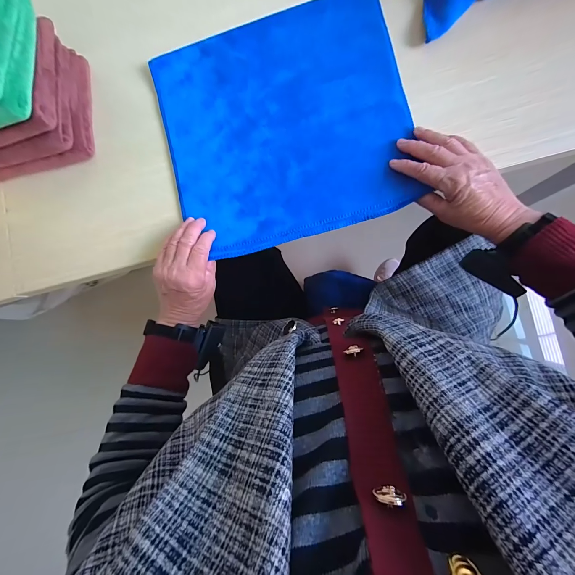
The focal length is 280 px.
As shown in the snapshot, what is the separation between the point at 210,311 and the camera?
576 mm

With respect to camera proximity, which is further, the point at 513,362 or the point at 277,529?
the point at 513,362

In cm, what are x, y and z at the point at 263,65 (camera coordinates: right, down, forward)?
(-3.4, -32.3, 40.2)

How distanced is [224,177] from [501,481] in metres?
0.41

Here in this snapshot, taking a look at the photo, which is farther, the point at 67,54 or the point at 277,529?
the point at 67,54

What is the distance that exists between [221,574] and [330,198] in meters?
0.36

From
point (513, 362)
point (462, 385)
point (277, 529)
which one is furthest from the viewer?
point (513, 362)

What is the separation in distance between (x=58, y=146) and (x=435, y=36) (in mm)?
540

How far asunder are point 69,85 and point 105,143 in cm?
9.0

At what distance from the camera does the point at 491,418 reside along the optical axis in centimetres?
14.5

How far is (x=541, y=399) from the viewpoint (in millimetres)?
144

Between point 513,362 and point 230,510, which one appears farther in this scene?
point 513,362

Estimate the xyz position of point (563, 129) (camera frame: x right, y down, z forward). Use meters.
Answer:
(0.354, -0.203, 0.346)

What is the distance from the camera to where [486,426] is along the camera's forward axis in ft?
0.46

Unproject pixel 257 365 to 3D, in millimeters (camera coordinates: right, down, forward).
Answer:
(-23, 59, 220)

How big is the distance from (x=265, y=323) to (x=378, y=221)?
2.636ft

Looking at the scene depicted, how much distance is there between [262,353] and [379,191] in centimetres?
25.9

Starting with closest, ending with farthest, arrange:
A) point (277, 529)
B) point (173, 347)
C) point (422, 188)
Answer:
point (277, 529)
point (422, 188)
point (173, 347)

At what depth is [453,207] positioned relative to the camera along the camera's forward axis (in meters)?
0.33

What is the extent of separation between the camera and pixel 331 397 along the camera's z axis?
0.20 metres

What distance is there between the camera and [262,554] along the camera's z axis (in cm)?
12.5

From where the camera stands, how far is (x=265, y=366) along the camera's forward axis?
0.21m

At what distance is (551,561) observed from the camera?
0.10 meters
